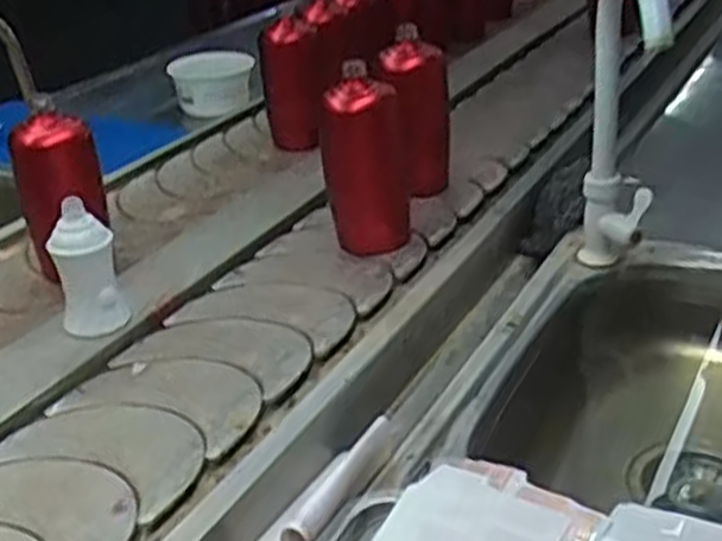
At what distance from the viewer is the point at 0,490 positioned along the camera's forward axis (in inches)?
25.84

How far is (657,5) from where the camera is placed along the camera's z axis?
2.649ft

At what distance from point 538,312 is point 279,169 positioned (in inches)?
18.70

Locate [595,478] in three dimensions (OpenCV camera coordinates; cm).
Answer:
(24.4, 21.7, 97.5)

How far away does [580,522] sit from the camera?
0.58 m

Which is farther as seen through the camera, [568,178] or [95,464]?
[568,178]

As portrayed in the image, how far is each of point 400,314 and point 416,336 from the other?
0.02 m

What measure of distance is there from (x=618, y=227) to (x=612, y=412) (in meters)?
0.19

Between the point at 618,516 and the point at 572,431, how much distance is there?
39.5 centimetres

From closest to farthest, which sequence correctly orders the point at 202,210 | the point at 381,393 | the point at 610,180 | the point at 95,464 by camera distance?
the point at 95,464, the point at 381,393, the point at 610,180, the point at 202,210

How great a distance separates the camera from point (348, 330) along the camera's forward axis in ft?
2.72

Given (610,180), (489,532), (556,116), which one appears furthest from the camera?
(556,116)

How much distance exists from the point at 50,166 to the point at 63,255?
15.6 cm

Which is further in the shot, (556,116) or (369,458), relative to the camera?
(556,116)

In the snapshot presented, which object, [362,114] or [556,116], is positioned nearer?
[362,114]

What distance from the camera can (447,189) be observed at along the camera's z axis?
3.642 feet

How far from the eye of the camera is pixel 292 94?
1.27 meters

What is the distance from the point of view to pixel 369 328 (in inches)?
32.58

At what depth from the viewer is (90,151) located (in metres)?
0.96

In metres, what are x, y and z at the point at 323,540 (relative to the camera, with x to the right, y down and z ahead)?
(-0.024, 0.174, 0.596)

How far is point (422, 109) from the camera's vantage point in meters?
1.06

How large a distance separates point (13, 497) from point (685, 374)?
2.003 ft

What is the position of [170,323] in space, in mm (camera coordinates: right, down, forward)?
(-181, 50, 876)
